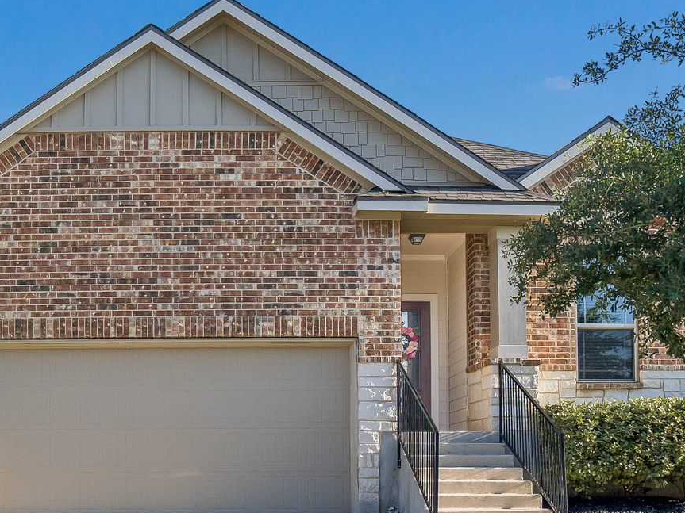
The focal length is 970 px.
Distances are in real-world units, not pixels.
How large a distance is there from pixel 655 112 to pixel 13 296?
8104mm

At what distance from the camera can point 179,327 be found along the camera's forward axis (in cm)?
1199

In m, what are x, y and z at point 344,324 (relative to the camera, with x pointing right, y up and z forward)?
(0.03, -0.85, 12.19)

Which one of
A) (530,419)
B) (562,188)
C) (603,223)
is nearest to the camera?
(603,223)

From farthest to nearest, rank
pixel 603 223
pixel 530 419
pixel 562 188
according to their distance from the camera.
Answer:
pixel 562 188
pixel 530 419
pixel 603 223

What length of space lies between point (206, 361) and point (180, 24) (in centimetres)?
525

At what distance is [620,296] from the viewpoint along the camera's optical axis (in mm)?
7572

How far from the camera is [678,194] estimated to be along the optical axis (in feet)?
20.6

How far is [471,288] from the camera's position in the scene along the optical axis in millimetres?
13863

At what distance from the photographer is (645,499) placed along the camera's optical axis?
12555 mm

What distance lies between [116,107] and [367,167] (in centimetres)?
329

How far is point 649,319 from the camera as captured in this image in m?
6.92

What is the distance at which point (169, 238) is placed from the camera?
476 inches

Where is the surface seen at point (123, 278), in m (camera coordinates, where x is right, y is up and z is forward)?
(-2.72, -0.28, 11.99)

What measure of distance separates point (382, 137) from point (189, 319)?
4.27 meters

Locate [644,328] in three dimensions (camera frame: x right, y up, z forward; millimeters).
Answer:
(2386, -570, 7770)

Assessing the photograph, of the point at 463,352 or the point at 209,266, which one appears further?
the point at 463,352

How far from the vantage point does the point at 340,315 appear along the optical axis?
12200mm

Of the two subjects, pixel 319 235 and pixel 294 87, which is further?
pixel 294 87

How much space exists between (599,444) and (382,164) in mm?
5002

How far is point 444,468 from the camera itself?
1142 cm

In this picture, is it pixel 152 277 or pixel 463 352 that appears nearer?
pixel 152 277

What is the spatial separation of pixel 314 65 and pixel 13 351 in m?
5.88
